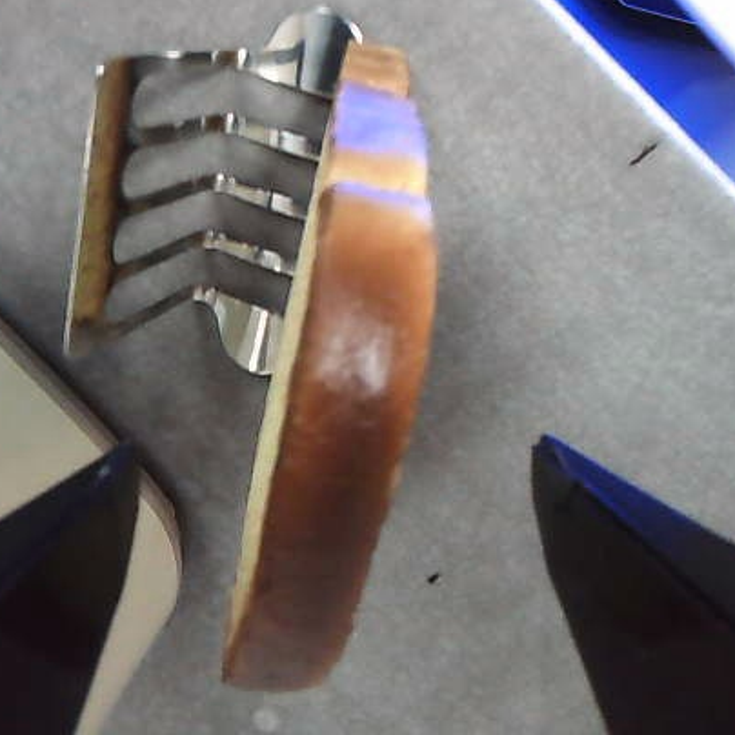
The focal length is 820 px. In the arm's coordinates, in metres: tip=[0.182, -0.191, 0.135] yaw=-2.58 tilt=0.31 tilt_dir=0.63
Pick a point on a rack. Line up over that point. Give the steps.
Rack: at (97, 208)
Where the gripper would land: (335, 466)
Gap right in the image ≈ -0.089 m
Gap up in the image ≈ 0.017 m
Image right, in the arm's axes = (cos(yaw), sin(yaw)) = (cos(-2.58), sin(-2.58)) = (-0.846, -0.533)
Image up, in the arm's axes = (-sin(yaw), cos(yaw)) = (0.533, -0.846)
Move = gap right × image right + gap up × image up = -0.089 × (-0.846, -0.533) + 0.017 × (0.533, -0.846) = (0.084, 0.033) m
Target = tip + move = (0.182, -0.191) + (0.084, 0.033) = (0.266, -0.158) m
Distance to move = √(0.084² + 0.033²) = 0.090 m
Lined up before the move (within 0.02 m)? 0.090 ≥ 0.02, so no
